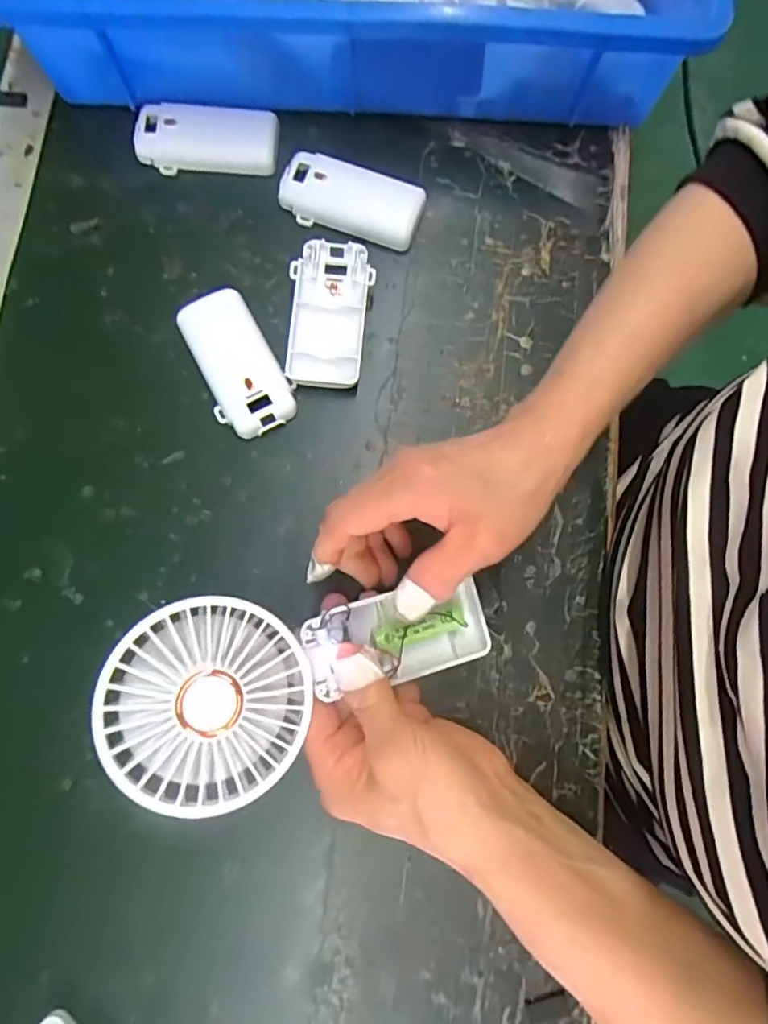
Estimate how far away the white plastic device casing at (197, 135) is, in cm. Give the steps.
Edge pixels: (133, 139), (277, 139)
Real size ≈ 9.5 cm
Apparent size = 277 - 133 = 144 px
Focal length ≈ 570 px
Distance = focal length × real size / apparent size = 570 × 9.5 / 144 = 37.6 cm
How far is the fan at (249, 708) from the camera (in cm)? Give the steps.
Edge pixels: (128, 798), (472, 580)
Real size ≈ 19.0 cm
Apparent size = √((472 - 128)² + (798 - 580)²) = 407 px
Distance = focal length × real size / apparent size = 570 × 19.0 / 407 = 26.6 cm
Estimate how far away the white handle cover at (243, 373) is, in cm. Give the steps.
Edge pixels: (203, 296), (266, 431)
Real size ≈ 9.2 cm
Apparent size = √((266 - 203)² + (431 - 296)²) = 149 px
Distance = focal length × real size / apparent size = 570 × 9.2 / 149 = 35.2 cm
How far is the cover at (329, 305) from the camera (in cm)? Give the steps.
Edge pixels: (337, 243), (324, 388)
Real size ≈ 9.2 cm
Apparent size = √((337 - 324)² + (388 - 243)²) = 146 px
Distance = focal length × real size / apparent size = 570 × 9.2 / 146 = 35.9 cm
